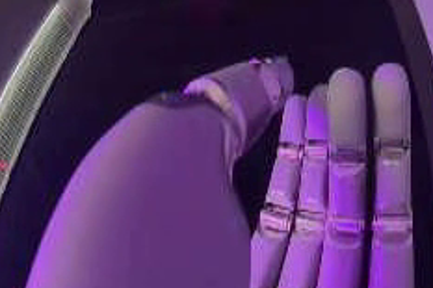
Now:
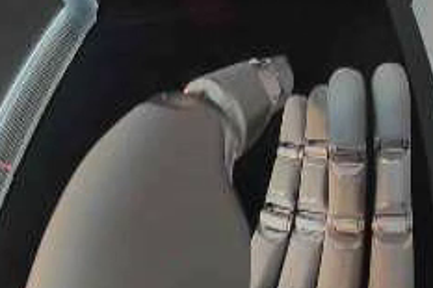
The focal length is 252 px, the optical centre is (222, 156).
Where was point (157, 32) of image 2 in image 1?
[151, 24]
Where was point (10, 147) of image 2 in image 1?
[6, 145]
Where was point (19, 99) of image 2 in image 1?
[15, 97]
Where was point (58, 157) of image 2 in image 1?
[55, 153]
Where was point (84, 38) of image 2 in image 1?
[79, 33]
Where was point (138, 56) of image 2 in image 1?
[133, 49]
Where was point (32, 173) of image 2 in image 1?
[29, 171]
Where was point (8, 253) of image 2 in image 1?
[7, 252]
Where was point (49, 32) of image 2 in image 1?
[44, 29]
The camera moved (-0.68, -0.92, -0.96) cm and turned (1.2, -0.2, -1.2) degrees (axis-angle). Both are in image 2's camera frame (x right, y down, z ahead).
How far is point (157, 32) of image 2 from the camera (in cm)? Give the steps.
Match in image 1: (151, 24)
Lens distortion: too large to triangulate
Depth ≈ 109.3 cm
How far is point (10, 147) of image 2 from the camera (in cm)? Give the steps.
Match in image 1: (6, 145)
Lens distortion: too large to triangulate
Depth ≈ 105.2 cm
